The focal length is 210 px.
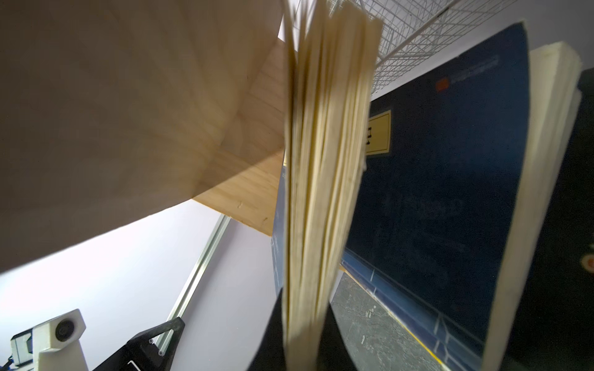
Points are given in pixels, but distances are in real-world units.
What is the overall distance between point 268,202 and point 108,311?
0.593m

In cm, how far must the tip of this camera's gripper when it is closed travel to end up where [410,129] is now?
10.0

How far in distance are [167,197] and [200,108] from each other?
69mm

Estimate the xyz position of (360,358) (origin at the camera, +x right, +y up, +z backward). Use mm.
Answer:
(128, -360, -444)

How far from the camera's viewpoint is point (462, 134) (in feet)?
0.279

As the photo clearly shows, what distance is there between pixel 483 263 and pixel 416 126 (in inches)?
2.54

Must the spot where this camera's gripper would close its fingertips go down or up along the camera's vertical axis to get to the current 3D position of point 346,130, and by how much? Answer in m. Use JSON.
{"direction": "up", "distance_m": 0.063}

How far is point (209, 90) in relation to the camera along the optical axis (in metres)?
0.128

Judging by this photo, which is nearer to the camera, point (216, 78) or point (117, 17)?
point (117, 17)

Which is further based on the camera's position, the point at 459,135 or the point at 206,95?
the point at 206,95

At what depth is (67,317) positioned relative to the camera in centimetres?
24.0

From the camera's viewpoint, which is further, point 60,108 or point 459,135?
point 459,135

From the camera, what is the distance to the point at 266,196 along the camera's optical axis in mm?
246

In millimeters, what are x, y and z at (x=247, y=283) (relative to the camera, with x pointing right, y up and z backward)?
(-153, -282, -602)

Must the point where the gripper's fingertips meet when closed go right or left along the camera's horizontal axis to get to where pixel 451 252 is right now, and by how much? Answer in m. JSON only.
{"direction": "right", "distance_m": 0.062}

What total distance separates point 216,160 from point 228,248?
16.79 inches

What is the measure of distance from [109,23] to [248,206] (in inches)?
8.01

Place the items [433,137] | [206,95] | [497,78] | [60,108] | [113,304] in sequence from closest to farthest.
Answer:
[60,108]
[497,78]
[433,137]
[206,95]
[113,304]

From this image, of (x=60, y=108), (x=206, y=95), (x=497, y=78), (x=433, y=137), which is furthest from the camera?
(x=206, y=95)

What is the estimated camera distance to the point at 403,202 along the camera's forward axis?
0.365 ft

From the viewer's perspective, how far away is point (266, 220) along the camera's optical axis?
0.246 metres

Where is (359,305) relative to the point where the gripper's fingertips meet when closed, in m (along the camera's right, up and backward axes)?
(0.146, -0.242, -0.418)

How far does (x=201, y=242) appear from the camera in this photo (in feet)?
1.872

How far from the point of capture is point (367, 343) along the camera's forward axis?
445 mm

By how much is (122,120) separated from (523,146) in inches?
5.15

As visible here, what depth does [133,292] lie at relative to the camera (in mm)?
533

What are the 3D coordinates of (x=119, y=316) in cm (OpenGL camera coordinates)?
(-45.7, -32.7, -52.5)
